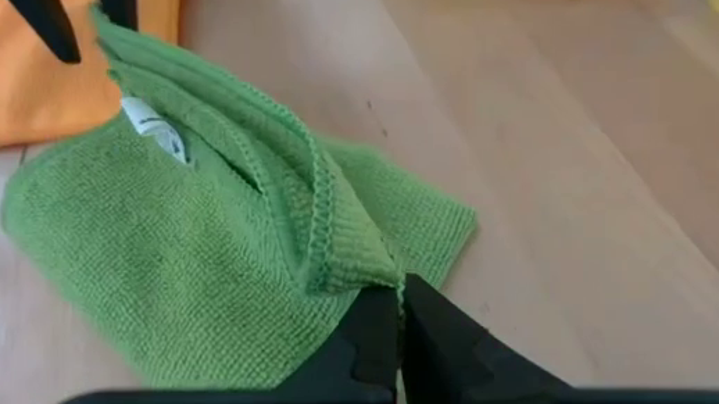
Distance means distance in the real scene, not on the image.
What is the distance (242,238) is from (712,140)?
6.52 inches

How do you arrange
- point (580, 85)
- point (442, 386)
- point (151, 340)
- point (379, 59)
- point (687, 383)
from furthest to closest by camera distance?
1. point (379, 59)
2. point (580, 85)
3. point (151, 340)
4. point (687, 383)
5. point (442, 386)

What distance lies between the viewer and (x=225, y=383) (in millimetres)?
140

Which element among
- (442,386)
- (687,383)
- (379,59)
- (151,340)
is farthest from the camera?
(379,59)

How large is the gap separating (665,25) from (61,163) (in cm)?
25.3

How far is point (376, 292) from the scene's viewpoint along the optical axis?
91 millimetres

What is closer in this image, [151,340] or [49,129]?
[151,340]

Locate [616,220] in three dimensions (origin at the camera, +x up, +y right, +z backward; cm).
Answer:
(-0.6, 8.4, -14.5)

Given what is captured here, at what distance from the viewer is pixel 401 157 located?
6.87 inches

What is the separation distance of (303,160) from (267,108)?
0.021 m

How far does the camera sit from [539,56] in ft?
0.607

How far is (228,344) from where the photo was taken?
14.5 centimetres

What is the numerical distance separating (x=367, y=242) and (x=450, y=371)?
0.053 metres

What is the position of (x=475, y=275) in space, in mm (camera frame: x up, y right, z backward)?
(-24, 38, -146)

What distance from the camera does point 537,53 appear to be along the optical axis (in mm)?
186

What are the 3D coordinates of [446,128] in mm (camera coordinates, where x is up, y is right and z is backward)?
(29, 34, -177)

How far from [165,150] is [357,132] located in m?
0.078

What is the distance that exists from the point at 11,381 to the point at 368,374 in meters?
0.169

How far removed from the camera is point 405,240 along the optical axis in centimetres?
15.0

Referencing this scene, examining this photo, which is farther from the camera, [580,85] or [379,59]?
[379,59]

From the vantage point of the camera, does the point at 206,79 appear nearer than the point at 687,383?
No

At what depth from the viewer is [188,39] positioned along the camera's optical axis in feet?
0.780

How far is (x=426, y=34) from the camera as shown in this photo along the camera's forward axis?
20.4 cm
